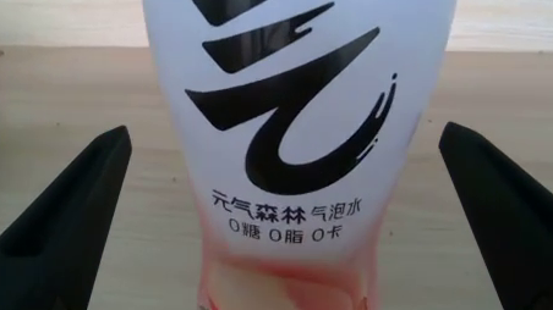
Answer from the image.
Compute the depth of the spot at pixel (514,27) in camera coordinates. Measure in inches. 17.5 in
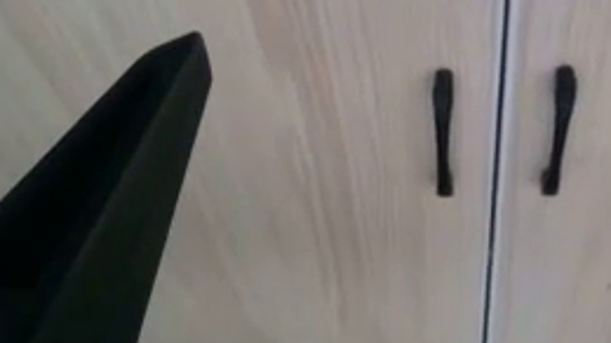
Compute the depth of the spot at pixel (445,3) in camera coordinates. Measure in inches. 16.5 in
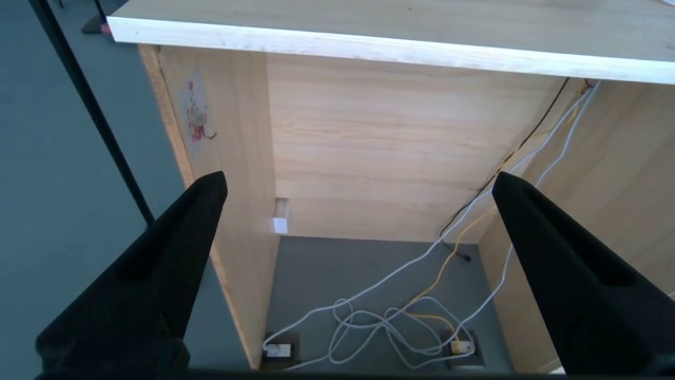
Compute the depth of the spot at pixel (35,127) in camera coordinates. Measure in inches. 58.0 in
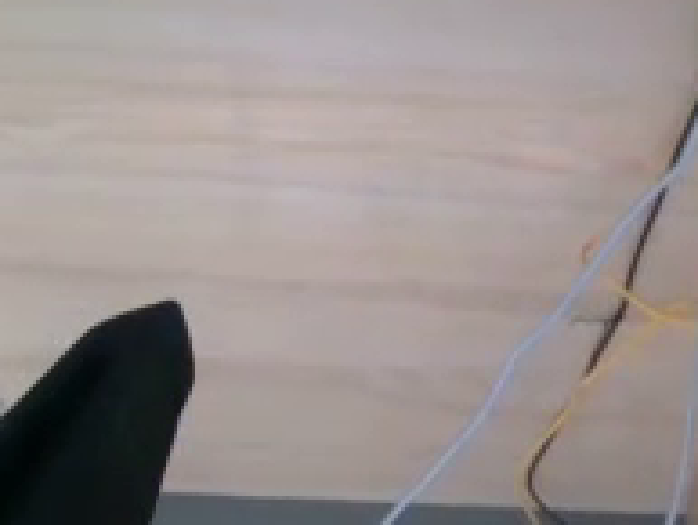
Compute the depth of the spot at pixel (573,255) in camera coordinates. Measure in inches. 40.6 in
